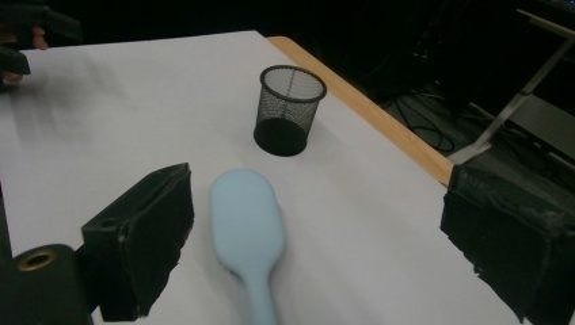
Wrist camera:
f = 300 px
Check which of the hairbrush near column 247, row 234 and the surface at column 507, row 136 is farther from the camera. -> The surface at column 507, row 136.
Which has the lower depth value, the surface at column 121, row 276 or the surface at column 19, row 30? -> The surface at column 121, row 276.
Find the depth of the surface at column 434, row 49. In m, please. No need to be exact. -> 1.88 m.
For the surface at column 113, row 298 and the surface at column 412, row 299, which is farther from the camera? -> The surface at column 412, row 299.
